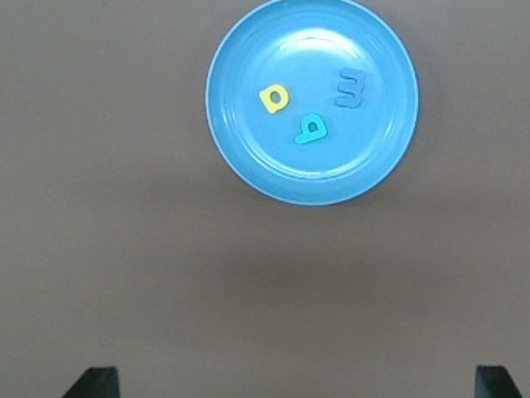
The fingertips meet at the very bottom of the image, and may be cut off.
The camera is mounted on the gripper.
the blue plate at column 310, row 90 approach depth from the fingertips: 422mm.
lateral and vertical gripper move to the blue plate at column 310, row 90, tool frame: 17mm to the left / 83mm up.
